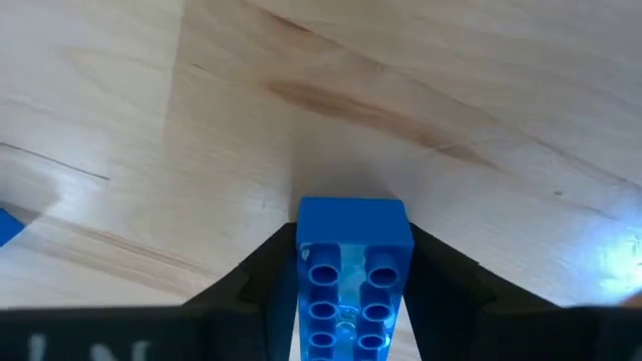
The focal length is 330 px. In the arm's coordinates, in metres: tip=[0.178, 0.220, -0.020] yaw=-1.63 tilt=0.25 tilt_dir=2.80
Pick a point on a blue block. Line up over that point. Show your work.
Blue block: at (353, 276)
Where the gripper would land: (350, 234)
Error right in the picture ≈ 0.000 m
Error up in the picture ≈ 0.005 m, after correcting for the viewing angle (in raw pixels, the point is below the landing spot)
Picture right, in the arm's axes = (cos(yaw), sin(yaw)) = (cos(-1.63), sin(-1.63)) = (-0.059, -0.998)
Picture up, in the arm's axes = (-sin(yaw), cos(yaw)) = (0.998, -0.059)
Move = error right × picture right + error up × picture up = 0.000 × (-0.059, -0.998) + 0.005 × (0.998, -0.059) = (0.005, 0.000) m
New position = tip + move = (0.178, 0.220) + (0.005, 0.000) = (0.183, 0.220) m
Length of the move = √(0.005² + 0.000²) = 0.005 m
Lined up to begin with (within 0.02 m)? 0.005 < 0.02, so yes
